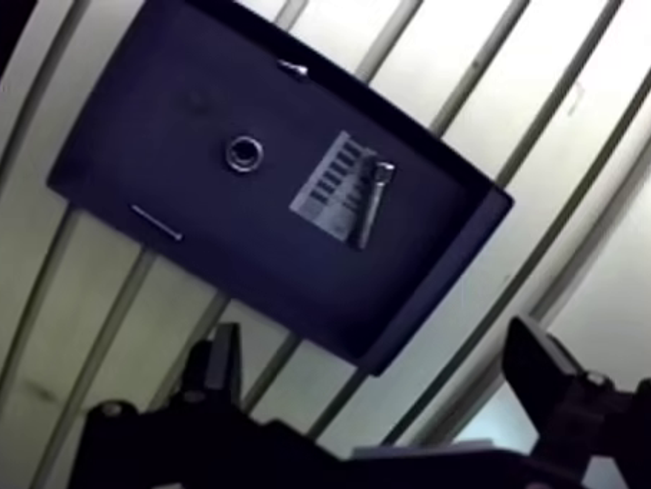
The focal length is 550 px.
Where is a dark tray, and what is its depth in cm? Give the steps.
Location: (197, 89)
Edge pixels: (220, 287), (345, 73)
Apparent span = √((345 − 220)² + (287 − 73)²) = 248 px
Physical span ≈ 12.6 cm
Distance = focal length × physical span / apparent span = 550 × 12.6 / 248 = 27.9 cm
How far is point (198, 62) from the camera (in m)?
0.264
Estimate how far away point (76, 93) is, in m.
0.272
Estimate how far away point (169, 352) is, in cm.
33.3
